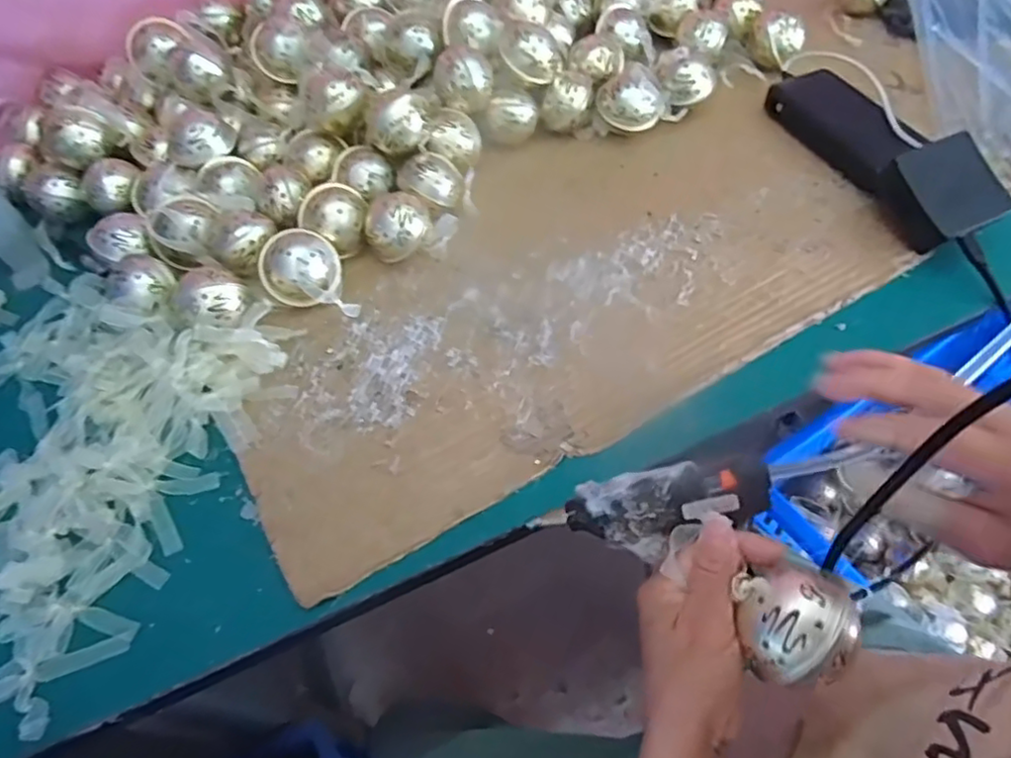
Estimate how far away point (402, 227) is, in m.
0.519
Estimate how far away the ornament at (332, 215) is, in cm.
55.2
